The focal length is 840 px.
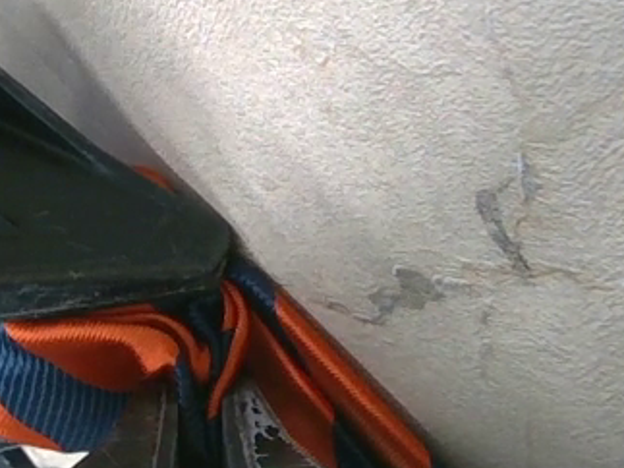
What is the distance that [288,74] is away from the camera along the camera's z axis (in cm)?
11.8

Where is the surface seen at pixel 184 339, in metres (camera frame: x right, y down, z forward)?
(-0.021, 0.017, 0.136)

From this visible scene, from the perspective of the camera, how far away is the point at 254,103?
0.126 metres

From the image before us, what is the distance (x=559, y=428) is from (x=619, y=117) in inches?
1.82

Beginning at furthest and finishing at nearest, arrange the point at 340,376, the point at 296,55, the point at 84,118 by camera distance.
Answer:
the point at 84,118, the point at 340,376, the point at 296,55

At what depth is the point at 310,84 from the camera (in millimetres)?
116

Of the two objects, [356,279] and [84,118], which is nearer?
[356,279]

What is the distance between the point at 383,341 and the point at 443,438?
1.7 cm

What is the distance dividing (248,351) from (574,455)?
52mm

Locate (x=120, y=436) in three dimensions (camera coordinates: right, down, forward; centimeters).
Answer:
(-2.4, 2.5, 10.6)

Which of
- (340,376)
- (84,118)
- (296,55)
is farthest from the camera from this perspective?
(84,118)

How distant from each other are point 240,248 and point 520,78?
2.66 inches

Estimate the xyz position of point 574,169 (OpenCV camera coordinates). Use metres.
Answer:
(0.028, -0.007, 0.095)

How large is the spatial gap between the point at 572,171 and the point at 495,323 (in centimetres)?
2.7

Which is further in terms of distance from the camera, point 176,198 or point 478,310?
point 176,198

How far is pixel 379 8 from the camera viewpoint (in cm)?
10.2

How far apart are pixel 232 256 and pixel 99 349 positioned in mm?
29

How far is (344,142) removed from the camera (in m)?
0.117

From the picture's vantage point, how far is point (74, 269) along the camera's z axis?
0.125m

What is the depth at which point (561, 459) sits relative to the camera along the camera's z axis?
0.387 feet

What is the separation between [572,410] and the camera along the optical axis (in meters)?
0.113

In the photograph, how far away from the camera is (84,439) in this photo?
13.9 centimetres

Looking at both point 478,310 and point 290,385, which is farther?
point 290,385
